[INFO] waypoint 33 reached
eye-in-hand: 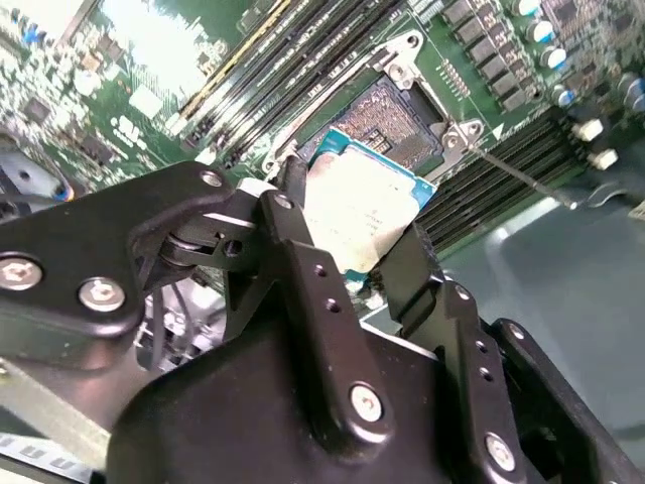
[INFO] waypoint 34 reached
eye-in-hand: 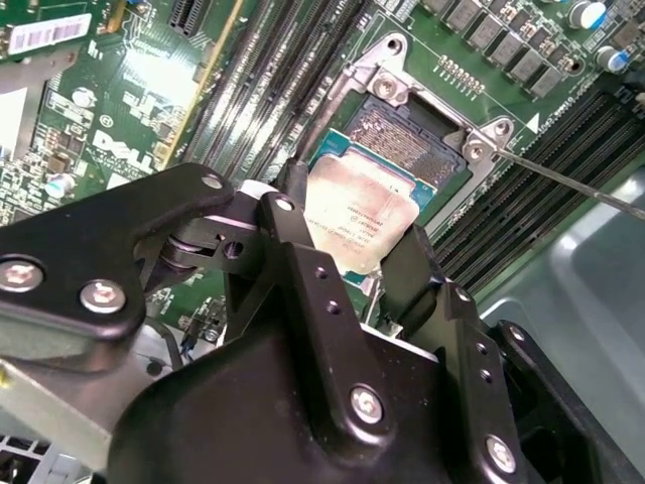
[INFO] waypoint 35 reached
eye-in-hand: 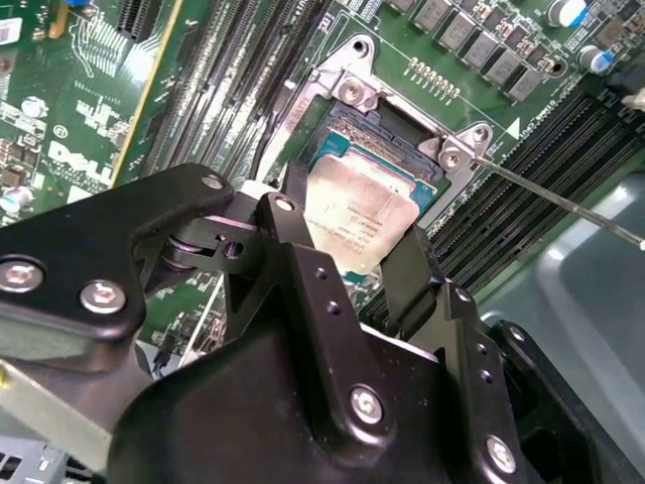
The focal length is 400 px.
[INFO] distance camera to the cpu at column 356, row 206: 14.8 cm.
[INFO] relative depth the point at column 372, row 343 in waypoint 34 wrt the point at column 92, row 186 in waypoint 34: -9.3 cm.
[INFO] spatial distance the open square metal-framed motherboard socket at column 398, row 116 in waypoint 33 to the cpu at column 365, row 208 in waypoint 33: 7.5 cm.
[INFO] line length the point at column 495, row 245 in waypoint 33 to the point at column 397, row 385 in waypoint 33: 18.0 cm.
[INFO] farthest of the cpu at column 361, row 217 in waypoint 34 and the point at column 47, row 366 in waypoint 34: The cpu at column 361, row 217 in waypoint 34.
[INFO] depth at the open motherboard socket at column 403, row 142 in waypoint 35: 15.1 cm.
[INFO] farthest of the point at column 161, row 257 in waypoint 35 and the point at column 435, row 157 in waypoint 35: The point at column 435, row 157 in waypoint 35.
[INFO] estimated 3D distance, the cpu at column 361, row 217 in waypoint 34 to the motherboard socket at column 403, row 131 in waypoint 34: 4.1 cm.
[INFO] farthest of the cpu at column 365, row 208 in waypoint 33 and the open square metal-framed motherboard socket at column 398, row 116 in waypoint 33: The open square metal-framed motherboard socket.
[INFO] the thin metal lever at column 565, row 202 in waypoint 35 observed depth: 11.0 cm.
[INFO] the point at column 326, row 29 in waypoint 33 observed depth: 17.8 cm.
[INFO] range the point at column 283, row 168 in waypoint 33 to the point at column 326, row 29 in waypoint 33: 8.0 cm.
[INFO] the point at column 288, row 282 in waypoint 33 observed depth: 8.5 cm.
